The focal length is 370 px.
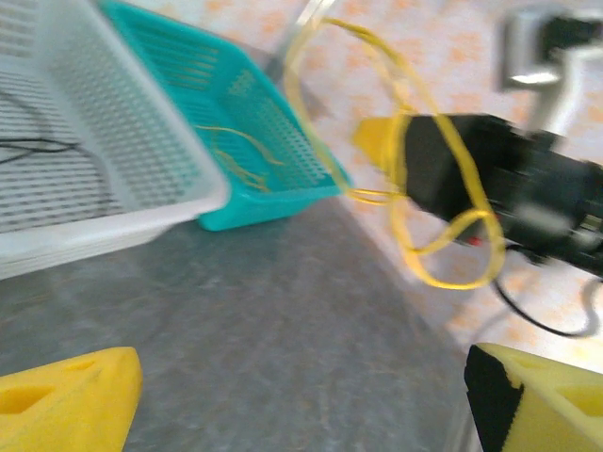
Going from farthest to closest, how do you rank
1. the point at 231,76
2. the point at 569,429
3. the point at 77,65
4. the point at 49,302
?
the point at 231,76
the point at 77,65
the point at 49,302
the point at 569,429

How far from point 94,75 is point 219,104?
0.275 meters

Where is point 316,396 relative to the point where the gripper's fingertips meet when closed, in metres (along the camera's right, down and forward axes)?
(0.020, 0.151, 0.309)

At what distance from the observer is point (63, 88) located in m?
0.442

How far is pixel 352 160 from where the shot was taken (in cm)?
74.7

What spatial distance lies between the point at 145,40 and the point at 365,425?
58.7cm

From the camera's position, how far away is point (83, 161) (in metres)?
0.405

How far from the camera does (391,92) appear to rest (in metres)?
0.680

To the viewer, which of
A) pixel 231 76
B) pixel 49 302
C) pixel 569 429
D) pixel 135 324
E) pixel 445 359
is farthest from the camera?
pixel 231 76

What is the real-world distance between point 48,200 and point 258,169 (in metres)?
0.335

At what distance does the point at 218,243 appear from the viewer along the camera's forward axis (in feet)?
1.521

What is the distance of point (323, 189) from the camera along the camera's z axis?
0.495m

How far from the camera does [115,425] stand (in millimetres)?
84

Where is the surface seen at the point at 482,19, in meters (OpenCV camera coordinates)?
(0.296, -0.331, 0.585)

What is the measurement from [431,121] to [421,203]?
4.7 cm

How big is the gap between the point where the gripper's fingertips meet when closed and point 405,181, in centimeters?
15.1

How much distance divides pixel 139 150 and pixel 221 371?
0.248 meters

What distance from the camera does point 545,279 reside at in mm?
602

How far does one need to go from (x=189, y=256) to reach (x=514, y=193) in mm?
335

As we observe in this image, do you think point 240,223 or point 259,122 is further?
point 259,122

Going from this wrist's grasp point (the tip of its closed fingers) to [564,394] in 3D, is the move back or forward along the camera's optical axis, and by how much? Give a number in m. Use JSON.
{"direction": "back", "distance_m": 0.026}

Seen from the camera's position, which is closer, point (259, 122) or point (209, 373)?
point (209, 373)

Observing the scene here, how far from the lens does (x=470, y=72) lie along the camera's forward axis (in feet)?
1.993

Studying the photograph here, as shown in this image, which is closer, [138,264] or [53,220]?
[53,220]

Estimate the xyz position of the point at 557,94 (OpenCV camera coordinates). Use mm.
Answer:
(137, -70, 193)

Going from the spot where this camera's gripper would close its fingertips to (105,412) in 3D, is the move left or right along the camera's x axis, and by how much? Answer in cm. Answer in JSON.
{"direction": "left", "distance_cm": 4.3}

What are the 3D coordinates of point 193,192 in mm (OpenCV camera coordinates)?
(-104, -35, 374)
